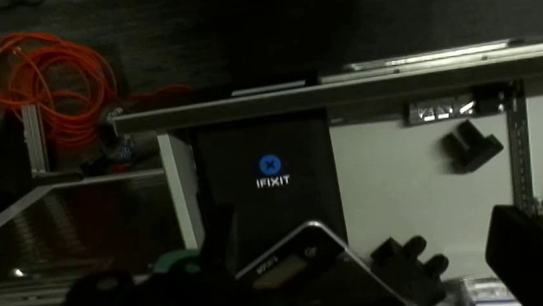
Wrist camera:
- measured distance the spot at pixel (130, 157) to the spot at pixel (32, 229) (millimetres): 361
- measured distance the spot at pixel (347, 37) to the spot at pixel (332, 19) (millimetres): 60
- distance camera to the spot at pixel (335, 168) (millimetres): 478
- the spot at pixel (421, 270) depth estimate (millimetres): 491
